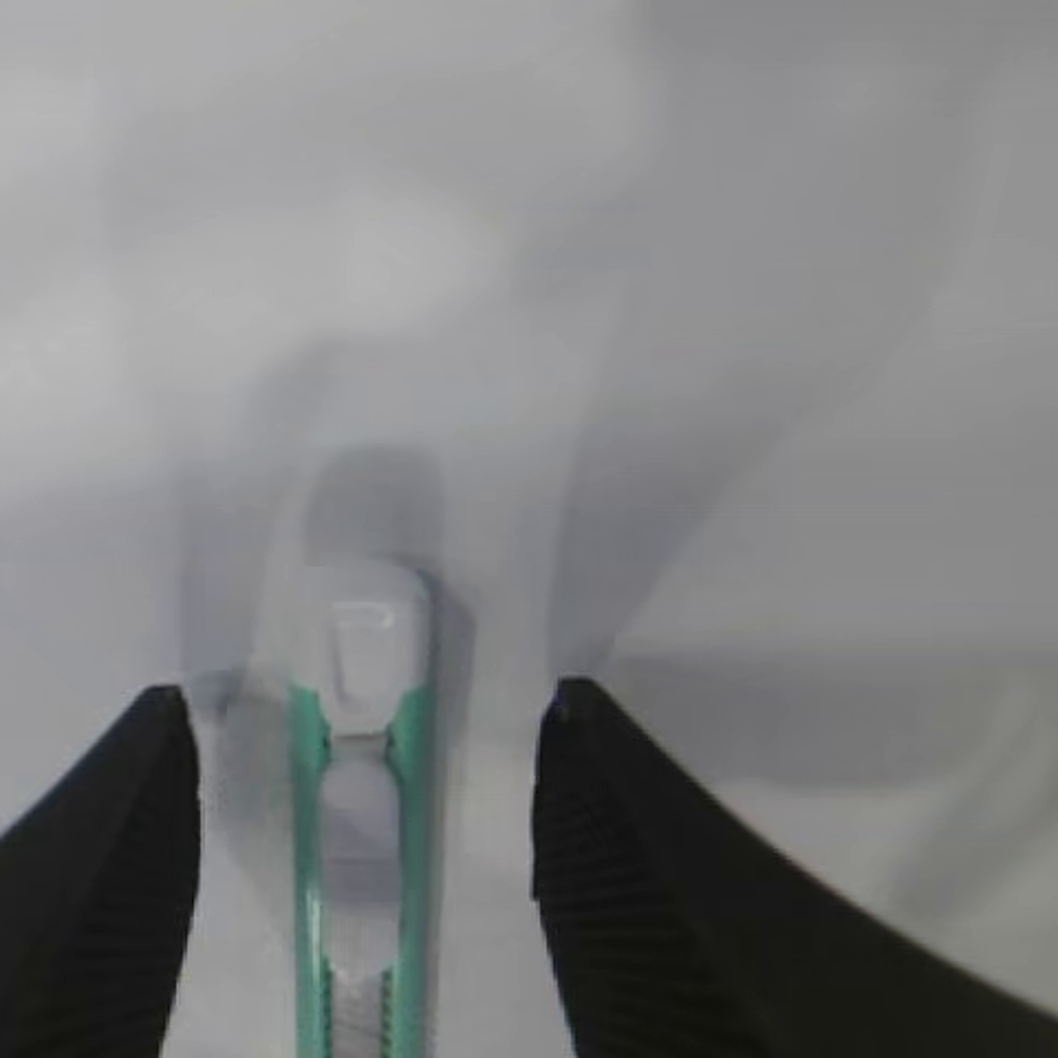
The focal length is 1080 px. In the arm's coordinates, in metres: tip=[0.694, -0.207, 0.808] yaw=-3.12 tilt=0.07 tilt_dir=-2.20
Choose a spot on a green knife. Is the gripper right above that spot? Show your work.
Green knife: pixel (366, 794)
Spot straight below the gripper: (361, 713)
Error right in the picture ≈ 0.000 m
Error up in the picture ≈ -0.007 m
Picture right, in the arm's axes = (cos(yaw), sin(yaw)) = (cos(-3.12), sin(-3.12)) = (-1.000, -0.022)
Picture up, in the arm's axes = (-sin(yaw), cos(yaw)) = (0.022, -1.000)
Move = error right * picture right + error up * picture up = 0.000 * (-1.000, -0.022) + (-0.007) * (0.022, -1.000) = (0.000, 0.007) m
New position = tip + move = (0.694, -0.207) + (0.000, 0.007) = (0.694, -0.200) m
Distance to move = sqrt(0.000^2 + 0.007^2) = 0.007 m
Lined up (within 0.02 m)? 0.007 < 0.02, so yes
